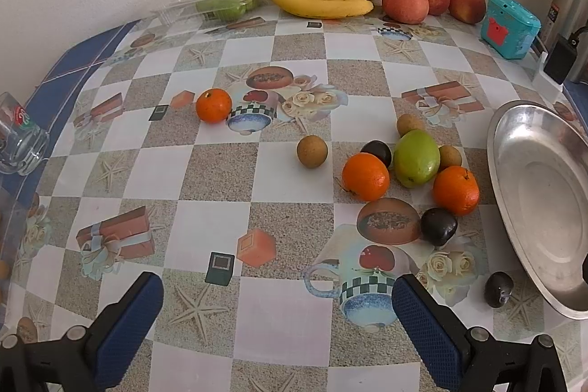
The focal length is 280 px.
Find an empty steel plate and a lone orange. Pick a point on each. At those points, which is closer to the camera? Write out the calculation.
Empty steel plate: pixel (508, 128), depth ≈ 20.6 cm
Lone orange: pixel (213, 106), depth ≈ 25.1 cm
Comparison: 20.6 < 25.1
Closer to the camera: empty steel plate
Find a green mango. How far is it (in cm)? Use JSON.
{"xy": [416, 157], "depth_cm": 18.9}
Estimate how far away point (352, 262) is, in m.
0.190
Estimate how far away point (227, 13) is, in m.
0.360
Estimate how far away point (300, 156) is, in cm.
22.2
